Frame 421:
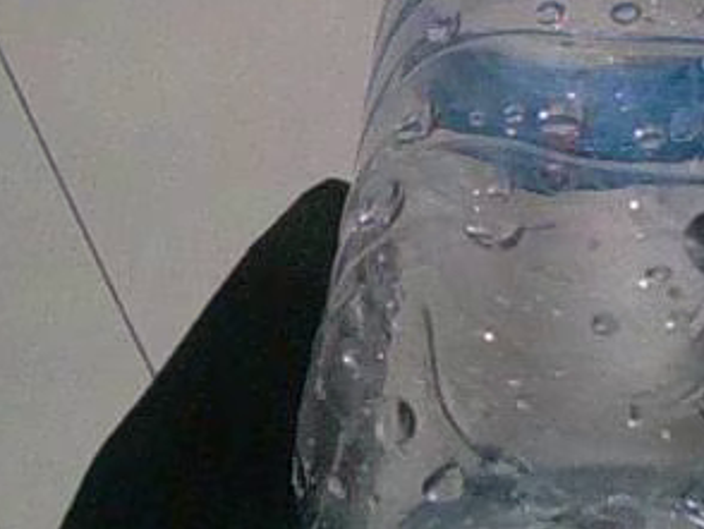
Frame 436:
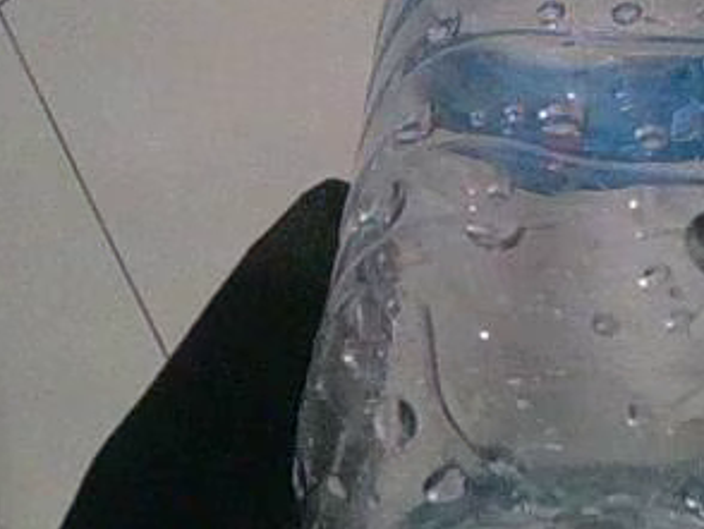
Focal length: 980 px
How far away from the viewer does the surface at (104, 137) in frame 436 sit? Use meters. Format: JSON {"estimate_m": 0.759}
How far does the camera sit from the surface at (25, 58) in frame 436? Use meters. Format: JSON {"estimate_m": 0.792}
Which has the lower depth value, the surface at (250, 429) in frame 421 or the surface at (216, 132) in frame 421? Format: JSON {"estimate": "surface at (250, 429) in frame 421"}
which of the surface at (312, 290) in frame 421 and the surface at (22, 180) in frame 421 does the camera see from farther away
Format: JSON {"estimate": "surface at (22, 180) in frame 421"}
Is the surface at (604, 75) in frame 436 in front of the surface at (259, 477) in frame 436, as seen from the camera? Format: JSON {"estimate": false}
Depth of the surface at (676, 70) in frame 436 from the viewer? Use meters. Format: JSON {"estimate_m": 0.086}
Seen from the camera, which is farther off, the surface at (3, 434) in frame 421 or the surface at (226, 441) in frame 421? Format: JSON {"estimate": "surface at (3, 434) in frame 421"}
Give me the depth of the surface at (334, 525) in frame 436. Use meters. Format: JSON {"estimate_m": 0.069}
